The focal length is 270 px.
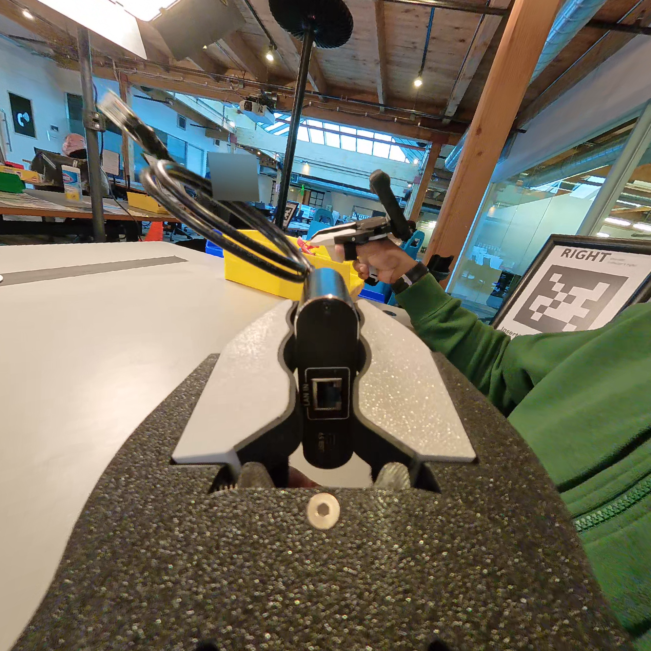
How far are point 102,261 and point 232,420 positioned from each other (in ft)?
2.079

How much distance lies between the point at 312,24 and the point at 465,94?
15.105 feet

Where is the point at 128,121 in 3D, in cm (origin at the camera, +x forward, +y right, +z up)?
(9.5, -6.9, 7.1)

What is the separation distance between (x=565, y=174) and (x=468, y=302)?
83.45 inches

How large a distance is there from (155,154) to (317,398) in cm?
11.3

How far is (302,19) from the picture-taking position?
1.303 m

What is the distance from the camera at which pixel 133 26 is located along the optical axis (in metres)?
0.573

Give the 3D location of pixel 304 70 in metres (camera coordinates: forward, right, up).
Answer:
(1.378, -0.107, 1.285)

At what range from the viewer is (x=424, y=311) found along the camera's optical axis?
1.656 ft

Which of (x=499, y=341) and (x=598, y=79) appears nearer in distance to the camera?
(x=499, y=341)

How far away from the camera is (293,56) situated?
463.0cm

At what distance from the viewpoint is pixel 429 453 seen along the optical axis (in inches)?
2.50

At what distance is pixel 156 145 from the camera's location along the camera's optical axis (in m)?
0.104

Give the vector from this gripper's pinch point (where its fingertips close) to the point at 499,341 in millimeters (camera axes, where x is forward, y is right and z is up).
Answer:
(350, 315, -39)

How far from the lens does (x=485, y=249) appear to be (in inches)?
184.34

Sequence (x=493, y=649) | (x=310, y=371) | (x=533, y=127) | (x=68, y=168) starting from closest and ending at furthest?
(x=493, y=649) → (x=310, y=371) → (x=68, y=168) → (x=533, y=127)

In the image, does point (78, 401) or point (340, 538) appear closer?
point (340, 538)

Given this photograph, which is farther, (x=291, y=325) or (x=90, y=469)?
(x=90, y=469)

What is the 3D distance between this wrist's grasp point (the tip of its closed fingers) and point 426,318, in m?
0.405

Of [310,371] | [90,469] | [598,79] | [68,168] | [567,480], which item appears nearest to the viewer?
[310,371]

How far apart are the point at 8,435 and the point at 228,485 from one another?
0.219 metres

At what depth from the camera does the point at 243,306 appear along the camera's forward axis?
1.582 ft

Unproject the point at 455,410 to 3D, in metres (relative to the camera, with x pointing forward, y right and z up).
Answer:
(0.073, 0.035, -0.023)

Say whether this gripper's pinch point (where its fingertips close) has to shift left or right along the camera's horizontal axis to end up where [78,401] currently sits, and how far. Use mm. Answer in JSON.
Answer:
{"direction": "left", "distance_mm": 194}

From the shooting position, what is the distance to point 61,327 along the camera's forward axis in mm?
301

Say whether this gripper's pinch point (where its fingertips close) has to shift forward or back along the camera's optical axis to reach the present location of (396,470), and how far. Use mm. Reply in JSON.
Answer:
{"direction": "back", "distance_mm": 84}

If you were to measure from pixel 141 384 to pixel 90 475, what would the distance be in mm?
93
